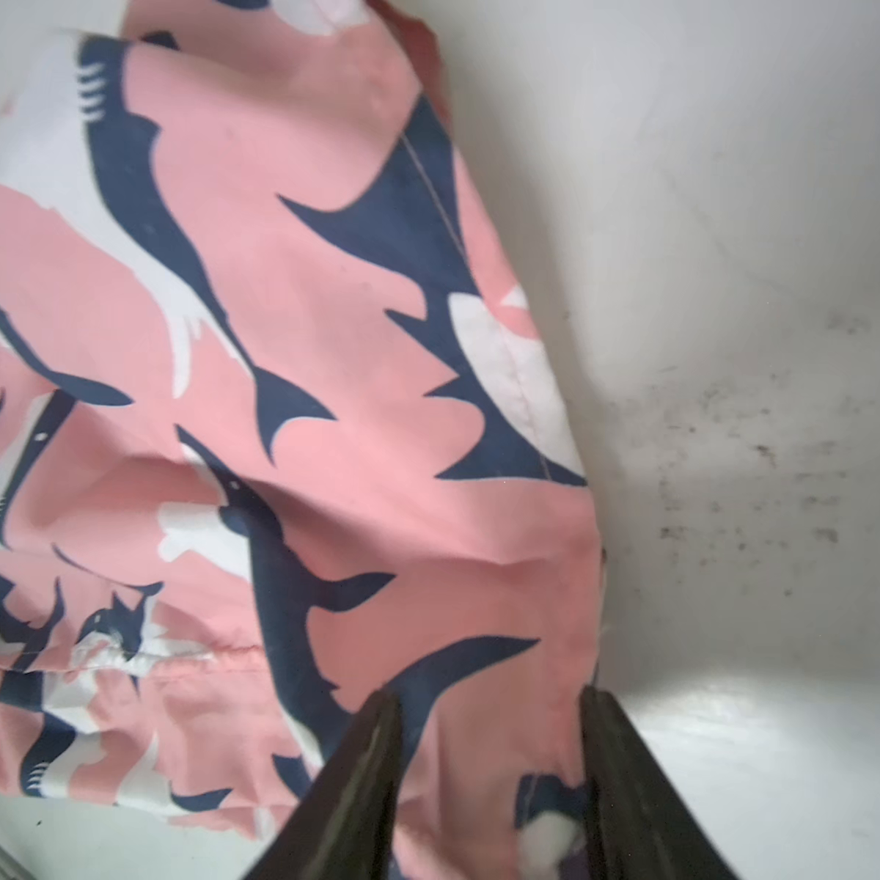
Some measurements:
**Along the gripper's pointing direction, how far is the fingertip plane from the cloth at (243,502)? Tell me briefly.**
About 2.5 inches.

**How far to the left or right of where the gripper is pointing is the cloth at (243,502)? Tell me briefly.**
Roughly 2.8 inches left.

